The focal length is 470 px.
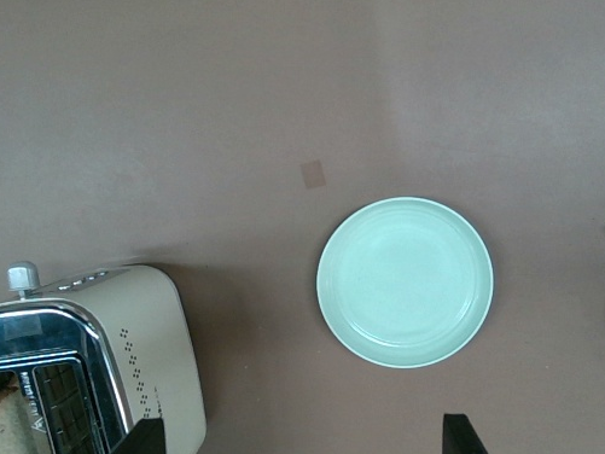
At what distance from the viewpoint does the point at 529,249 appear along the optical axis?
1.714ft

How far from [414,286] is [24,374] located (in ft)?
1.29

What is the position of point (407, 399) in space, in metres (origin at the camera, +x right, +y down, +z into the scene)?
(0.130, 0.213, 0.561)

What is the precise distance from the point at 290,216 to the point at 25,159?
1.061ft

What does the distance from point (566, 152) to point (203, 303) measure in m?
0.46

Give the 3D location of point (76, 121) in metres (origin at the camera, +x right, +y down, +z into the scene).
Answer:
(-0.262, -0.123, 0.570)

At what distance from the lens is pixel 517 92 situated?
50.6 centimetres

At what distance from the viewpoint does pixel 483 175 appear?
1.705 ft

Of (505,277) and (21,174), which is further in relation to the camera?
(21,174)

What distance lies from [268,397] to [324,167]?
0.29 metres

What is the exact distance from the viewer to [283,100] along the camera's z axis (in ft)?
1.77

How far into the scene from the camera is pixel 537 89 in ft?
1.65

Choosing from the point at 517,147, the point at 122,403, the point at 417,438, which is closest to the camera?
the point at 122,403

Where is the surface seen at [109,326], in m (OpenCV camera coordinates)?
(-0.168, 0.088, 0.418)

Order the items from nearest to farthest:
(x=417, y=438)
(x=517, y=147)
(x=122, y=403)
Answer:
(x=122, y=403)
(x=517, y=147)
(x=417, y=438)

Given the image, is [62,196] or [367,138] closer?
[367,138]

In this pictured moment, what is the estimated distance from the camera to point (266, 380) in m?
0.58

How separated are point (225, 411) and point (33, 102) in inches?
17.18

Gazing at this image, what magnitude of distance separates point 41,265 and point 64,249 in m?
0.04

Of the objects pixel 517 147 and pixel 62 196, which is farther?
pixel 62 196

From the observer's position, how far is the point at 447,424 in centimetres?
13.7

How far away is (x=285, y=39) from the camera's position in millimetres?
530

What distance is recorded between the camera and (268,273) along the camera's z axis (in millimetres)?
563
